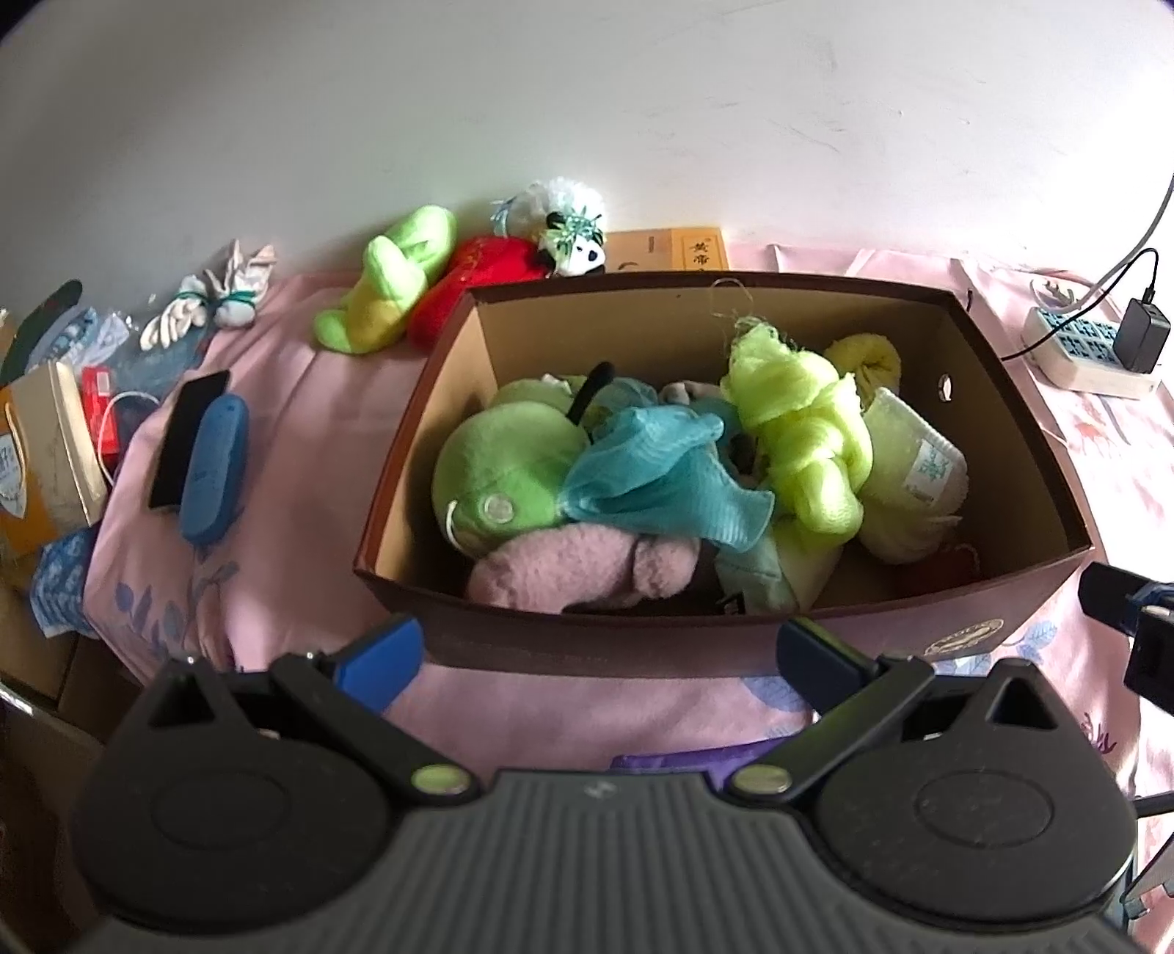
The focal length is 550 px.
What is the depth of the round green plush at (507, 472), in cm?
25.8
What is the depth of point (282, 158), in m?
0.468
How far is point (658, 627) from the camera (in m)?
0.181
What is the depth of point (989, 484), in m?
0.257
